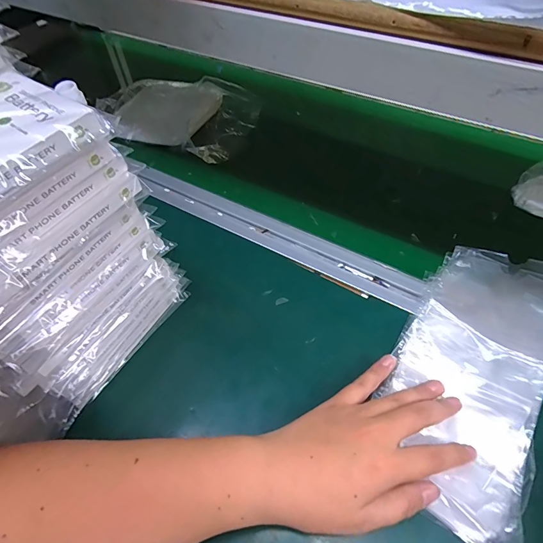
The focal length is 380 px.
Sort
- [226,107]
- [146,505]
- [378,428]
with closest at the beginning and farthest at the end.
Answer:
1. [146,505]
2. [378,428]
3. [226,107]

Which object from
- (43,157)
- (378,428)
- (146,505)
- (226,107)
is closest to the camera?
(43,157)

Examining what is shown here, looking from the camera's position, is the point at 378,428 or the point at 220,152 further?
the point at 220,152

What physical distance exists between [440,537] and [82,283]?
0.997 feet

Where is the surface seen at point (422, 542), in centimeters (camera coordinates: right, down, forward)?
(10.3, 18.4, 25.6)

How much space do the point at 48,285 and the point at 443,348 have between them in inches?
12.16

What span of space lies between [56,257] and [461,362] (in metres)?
0.317

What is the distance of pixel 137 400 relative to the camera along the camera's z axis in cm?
33.2

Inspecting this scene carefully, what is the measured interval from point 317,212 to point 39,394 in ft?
1.091

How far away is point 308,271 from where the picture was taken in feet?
1.318

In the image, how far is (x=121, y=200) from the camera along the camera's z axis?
0.826 feet

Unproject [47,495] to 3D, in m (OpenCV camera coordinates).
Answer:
(-0.135, 0.134, 0.225)

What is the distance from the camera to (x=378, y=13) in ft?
0.783

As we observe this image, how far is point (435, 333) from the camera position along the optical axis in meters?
0.330

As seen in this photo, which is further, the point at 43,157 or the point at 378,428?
the point at 378,428

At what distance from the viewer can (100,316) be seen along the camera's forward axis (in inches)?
11.42

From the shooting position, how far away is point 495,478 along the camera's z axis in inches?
10.60

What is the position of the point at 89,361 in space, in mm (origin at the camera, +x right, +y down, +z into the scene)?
(-146, 72, 301)

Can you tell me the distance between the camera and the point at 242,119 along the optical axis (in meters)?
0.576

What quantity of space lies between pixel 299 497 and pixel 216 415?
111 millimetres

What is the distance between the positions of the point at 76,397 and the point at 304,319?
208 mm

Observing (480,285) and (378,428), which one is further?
(480,285)

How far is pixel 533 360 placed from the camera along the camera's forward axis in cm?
30.6
